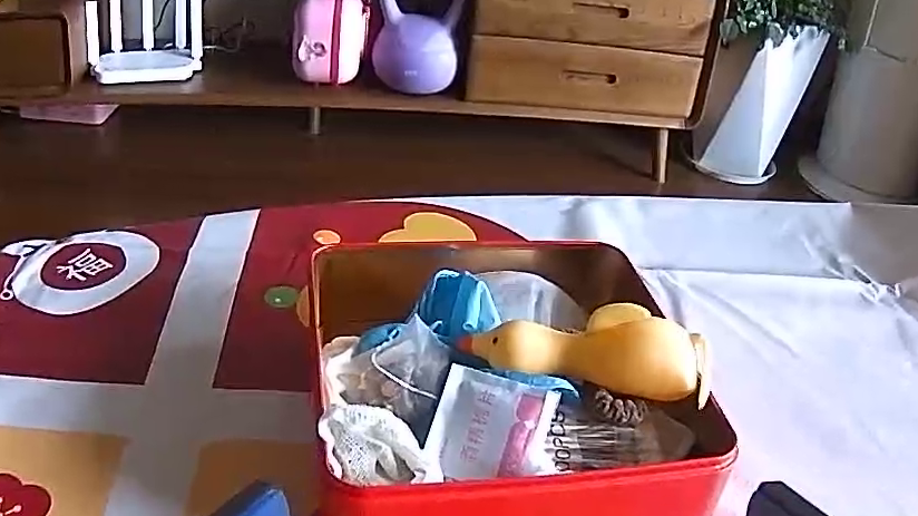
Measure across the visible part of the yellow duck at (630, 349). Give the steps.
True span ≈ 9.7 cm
Edge pixels: (505, 322), (707, 366)
Apparent span = √((707 − 505)² + (366 − 322)²) = 207 px
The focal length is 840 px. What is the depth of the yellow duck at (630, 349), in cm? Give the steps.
Distance from the camera = focal length × true span ÷ apparent span = 840 × 9.7 ÷ 207 = 39.4 cm
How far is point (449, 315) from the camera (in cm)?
41.4
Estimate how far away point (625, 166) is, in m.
1.902
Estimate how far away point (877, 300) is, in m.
0.604
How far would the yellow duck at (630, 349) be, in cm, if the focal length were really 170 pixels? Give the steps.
Distance from the camera = focal length × true span ÷ apparent span = 170 × 9.7 ÷ 207 = 8.0 cm
